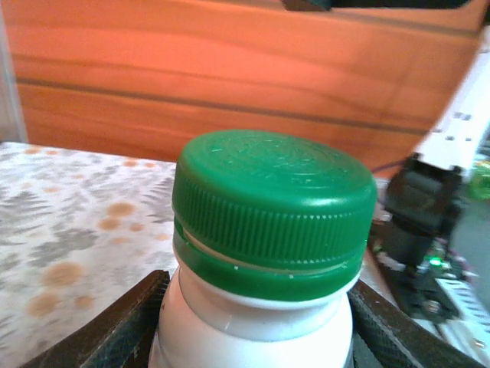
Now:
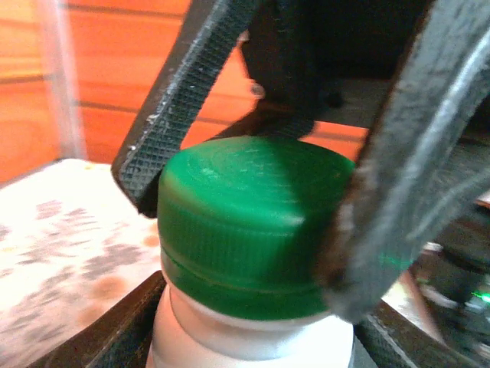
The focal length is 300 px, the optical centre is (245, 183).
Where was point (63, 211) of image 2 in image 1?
[6, 197]
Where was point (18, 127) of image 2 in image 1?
out of view
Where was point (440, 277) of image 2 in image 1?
[393, 244]
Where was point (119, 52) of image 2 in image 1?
[62, 22]
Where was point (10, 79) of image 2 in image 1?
out of view
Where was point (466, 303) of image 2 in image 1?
[418, 266]
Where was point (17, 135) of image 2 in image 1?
out of view
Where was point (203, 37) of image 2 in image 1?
moved
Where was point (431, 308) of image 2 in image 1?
[383, 272]
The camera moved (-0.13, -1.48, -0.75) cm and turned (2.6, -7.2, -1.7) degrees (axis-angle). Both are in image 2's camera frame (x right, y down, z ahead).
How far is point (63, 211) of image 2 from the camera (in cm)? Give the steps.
Same point in image 1: (6, 197)
Lens distortion: small
Corrected for the turn = (6, 197) rotated by (-2.6, 7.2, 1.7) degrees = (61, 203)
Parallax in y = 203 - 211 = -8 px, too small to triangulate
Depth by eye ≈ 50.4 cm
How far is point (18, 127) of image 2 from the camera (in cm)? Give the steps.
Same point in image 1: out of view, so can't triangulate
Depth by eye ≈ 62.0 cm
